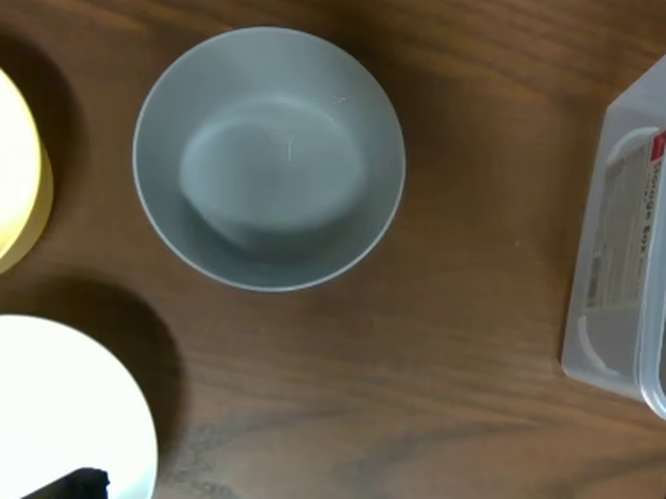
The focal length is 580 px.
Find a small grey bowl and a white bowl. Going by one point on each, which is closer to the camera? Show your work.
Small grey bowl: at (270, 144), depth ≈ 30.0 cm
White bowl: at (2, 406), depth ≈ 27.2 cm
Compare the depths: 27.2 < 30.0
Closer: white bowl
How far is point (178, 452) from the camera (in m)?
0.28
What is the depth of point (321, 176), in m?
0.30
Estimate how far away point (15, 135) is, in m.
0.28
